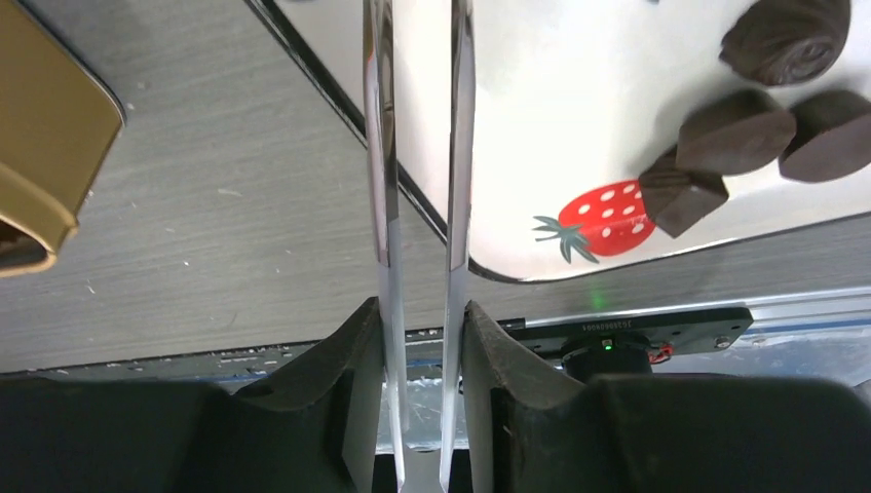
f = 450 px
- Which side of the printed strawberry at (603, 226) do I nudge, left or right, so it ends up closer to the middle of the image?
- right
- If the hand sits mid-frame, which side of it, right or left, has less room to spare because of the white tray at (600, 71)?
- right
